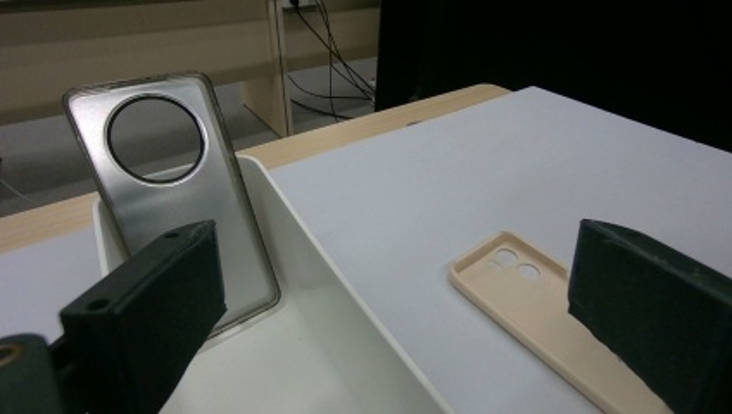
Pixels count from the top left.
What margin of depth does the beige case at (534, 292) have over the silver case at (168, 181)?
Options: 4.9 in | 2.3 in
2.3 in

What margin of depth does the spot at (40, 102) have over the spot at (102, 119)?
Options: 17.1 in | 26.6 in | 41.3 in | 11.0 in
41.3 in

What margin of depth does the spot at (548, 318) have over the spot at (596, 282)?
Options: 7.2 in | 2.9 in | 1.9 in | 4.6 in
7.2 in

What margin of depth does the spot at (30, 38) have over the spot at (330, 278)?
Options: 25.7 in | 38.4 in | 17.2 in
38.4 in

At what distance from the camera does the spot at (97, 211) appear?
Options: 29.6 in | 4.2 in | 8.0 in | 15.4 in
8.0 in

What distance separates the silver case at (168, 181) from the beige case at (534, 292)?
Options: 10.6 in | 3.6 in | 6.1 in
10.6 in

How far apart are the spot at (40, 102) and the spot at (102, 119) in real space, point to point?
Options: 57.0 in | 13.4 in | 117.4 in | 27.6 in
57.0 in

